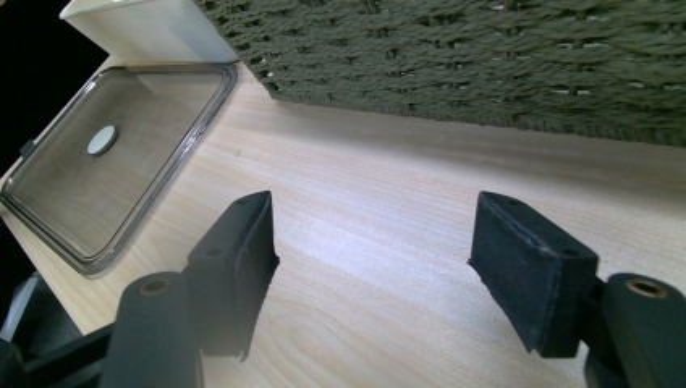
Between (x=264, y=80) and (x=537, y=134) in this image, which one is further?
(x=264, y=80)

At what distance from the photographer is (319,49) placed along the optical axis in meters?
0.182

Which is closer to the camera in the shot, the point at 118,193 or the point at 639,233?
the point at 639,233

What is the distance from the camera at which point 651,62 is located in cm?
10.7

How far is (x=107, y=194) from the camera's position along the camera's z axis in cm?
29.9

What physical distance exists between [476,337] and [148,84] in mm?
399

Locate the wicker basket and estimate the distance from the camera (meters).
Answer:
[486, 55], 0.134 meters

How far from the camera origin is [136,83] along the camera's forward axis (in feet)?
1.305

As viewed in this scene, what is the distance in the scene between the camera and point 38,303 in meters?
1.266

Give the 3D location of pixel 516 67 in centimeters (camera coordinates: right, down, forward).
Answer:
(6.6, -4.8, 13.1)

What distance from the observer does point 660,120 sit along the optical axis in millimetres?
121

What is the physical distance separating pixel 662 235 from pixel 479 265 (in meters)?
0.070

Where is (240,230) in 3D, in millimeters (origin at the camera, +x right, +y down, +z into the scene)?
(-24, 9, 82)

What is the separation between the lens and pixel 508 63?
132mm

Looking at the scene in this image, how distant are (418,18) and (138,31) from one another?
0.323 meters

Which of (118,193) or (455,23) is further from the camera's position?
(118,193)

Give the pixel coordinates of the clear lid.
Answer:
[122, 162]

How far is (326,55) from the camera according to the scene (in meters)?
0.183

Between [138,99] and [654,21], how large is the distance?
413mm
